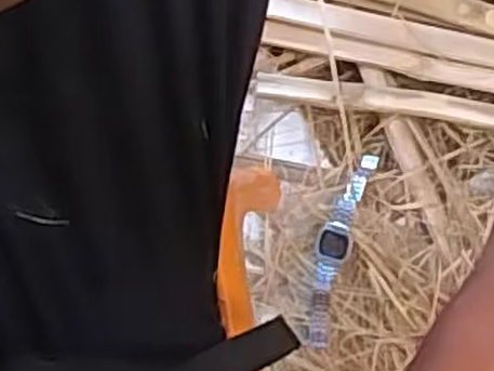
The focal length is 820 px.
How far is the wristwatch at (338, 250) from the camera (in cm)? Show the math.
Opposite edges: (362, 157), (307, 345)
Real size ≈ 18.4 cm
Size in the image = √((362 - 307)² + (345 - 157)²) = 196 px
Depth = focal length · real size / size in the image = 820 · 18.4 / 196 = 77.0 cm
